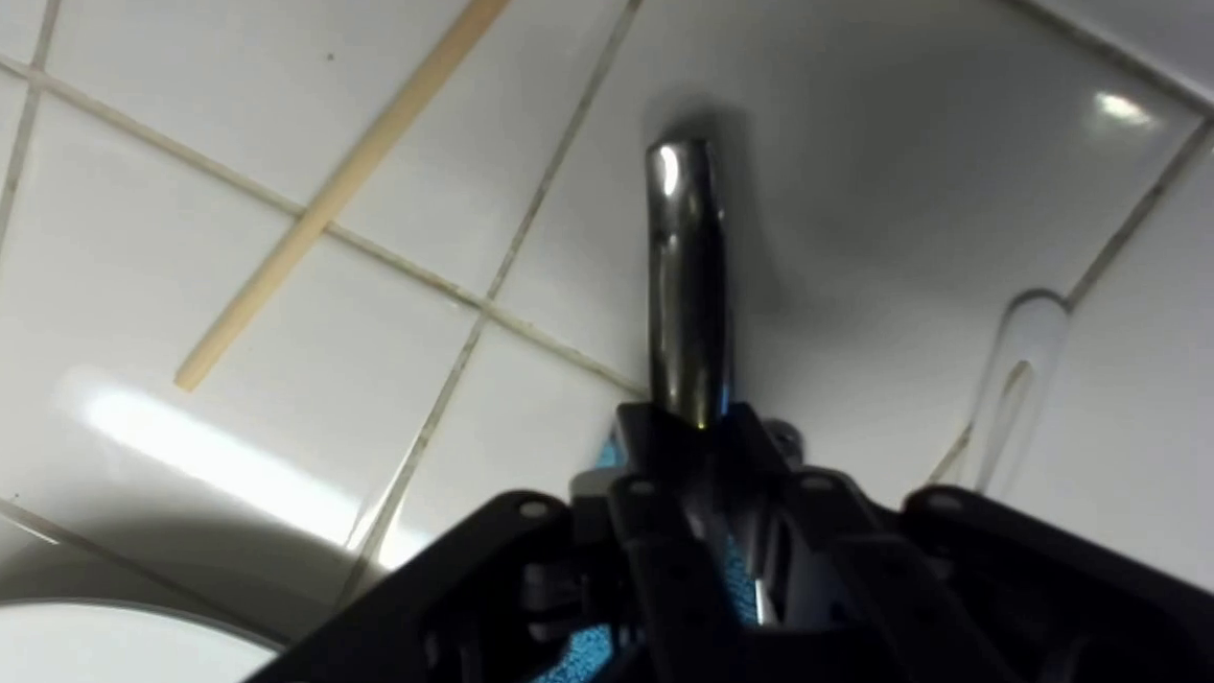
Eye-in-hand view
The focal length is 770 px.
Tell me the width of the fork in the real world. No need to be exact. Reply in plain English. About 16 mm across.
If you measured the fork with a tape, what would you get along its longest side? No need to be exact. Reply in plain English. Looks like 60 mm.
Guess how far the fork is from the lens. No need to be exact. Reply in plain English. Its depth is about 158 mm.
